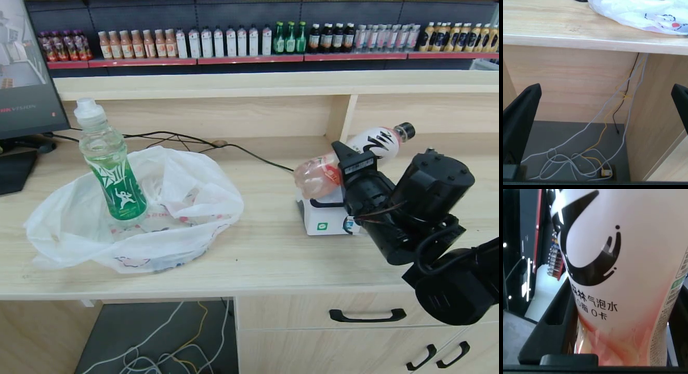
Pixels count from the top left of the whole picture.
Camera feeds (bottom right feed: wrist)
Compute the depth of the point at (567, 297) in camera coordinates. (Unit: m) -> 0.101 m
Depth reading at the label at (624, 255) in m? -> 0.056 m
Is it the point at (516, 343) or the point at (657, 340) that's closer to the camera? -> the point at (657, 340)
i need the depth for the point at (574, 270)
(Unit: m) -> 0.070 m
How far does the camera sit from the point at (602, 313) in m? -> 0.075 m
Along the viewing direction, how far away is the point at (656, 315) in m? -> 0.074 m
